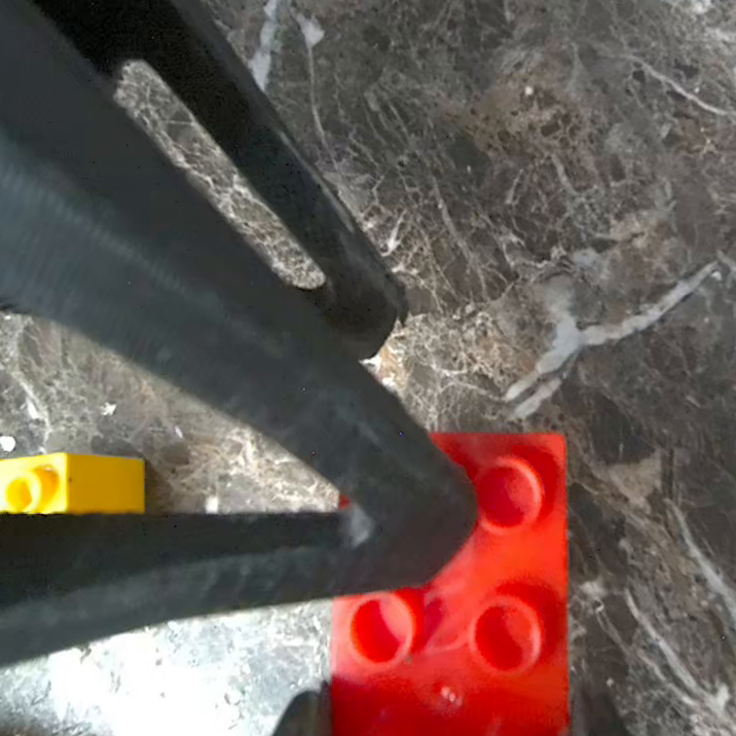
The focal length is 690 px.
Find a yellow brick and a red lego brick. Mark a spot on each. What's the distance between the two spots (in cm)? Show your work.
Yellow brick: at (38, 482), depth ≈ 15.9 cm
Red lego brick: at (449, 662), depth ≈ 8.7 cm
Difference across the image ≈ 9.3 cm
Depth difference = 15.9 − 8.7 = 7.2 cm
Straight-line distance = √(difference across the image² + depth difference²) = √(9.3² + 7.2²) = 11.8 cm
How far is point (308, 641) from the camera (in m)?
0.19
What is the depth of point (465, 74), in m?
0.21
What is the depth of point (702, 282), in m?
0.20
